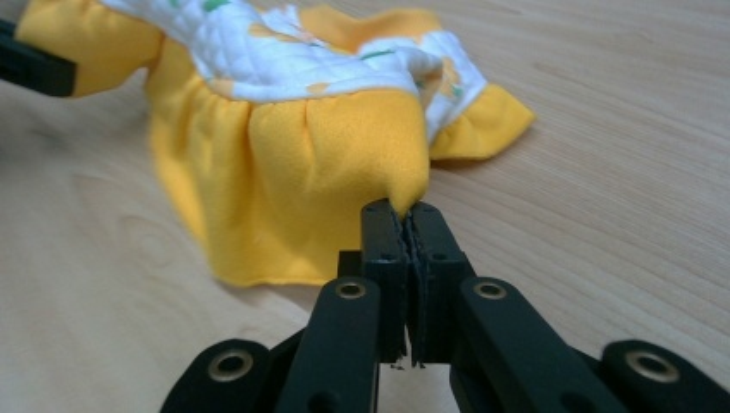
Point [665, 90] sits 204mm from the camera.
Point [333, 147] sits 109mm from the camera.
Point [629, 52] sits 228mm from the camera.
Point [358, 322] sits 61mm from the camera.
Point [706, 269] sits 142mm from the camera.
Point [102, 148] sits 227mm from the camera.
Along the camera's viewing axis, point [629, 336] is 131mm out.
